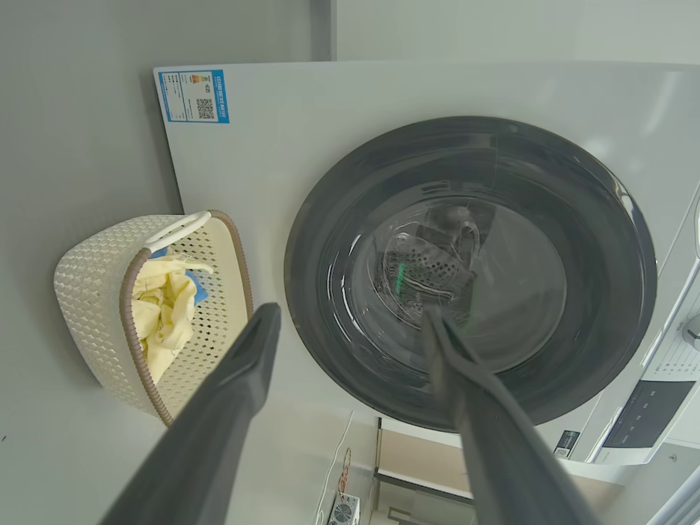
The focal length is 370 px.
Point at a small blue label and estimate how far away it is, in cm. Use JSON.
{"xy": [191, 88], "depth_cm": 49.2}
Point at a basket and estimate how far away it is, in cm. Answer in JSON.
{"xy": [95, 275], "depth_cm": 39.2}
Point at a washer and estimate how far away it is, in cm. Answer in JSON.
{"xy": [503, 191], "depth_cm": 44.2}
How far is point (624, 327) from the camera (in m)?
0.436
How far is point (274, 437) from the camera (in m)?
1.178
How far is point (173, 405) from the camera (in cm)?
52.2
